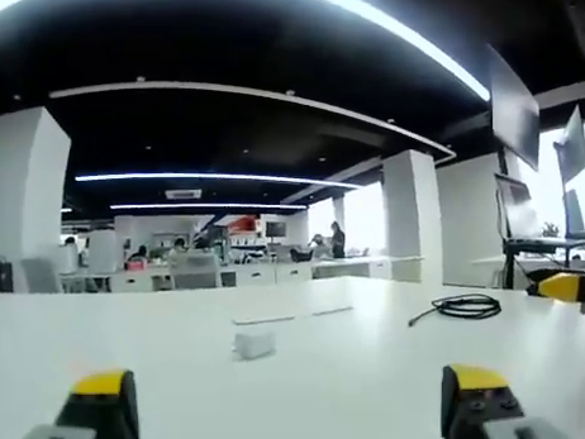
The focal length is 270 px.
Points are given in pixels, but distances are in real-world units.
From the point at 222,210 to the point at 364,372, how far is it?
19.613 ft

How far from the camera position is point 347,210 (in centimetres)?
647.6

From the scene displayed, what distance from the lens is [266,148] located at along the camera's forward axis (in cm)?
448.0

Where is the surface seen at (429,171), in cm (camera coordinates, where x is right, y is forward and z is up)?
(261.3, 457.0, 97.5)

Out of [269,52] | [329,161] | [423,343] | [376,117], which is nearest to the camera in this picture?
[423,343]

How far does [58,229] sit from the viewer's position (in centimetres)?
239.0

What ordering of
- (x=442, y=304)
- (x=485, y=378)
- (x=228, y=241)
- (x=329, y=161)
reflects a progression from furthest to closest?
(x=228, y=241) > (x=329, y=161) > (x=442, y=304) > (x=485, y=378)

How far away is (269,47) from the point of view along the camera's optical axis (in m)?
2.231

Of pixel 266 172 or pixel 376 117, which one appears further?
pixel 266 172

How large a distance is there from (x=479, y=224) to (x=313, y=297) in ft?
16.182

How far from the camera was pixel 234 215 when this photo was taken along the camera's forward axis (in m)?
6.093

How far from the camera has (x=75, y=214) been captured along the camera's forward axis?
4755 millimetres

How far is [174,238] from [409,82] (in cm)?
535.5

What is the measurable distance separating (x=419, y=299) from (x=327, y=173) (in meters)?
5.387

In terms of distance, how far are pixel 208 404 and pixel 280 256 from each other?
3.703 m

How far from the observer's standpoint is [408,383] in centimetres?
22.6

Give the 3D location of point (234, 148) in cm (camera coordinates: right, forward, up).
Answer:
(-96.2, 434.6, 121.5)

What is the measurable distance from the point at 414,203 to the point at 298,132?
2.325 m

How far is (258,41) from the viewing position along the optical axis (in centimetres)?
212.8

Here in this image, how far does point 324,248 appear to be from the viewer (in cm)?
435.6

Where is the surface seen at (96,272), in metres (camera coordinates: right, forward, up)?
(-1.844, 1.981, -0.448)

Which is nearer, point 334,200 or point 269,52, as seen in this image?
point 269,52

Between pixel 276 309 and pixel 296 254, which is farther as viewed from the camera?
pixel 296 254
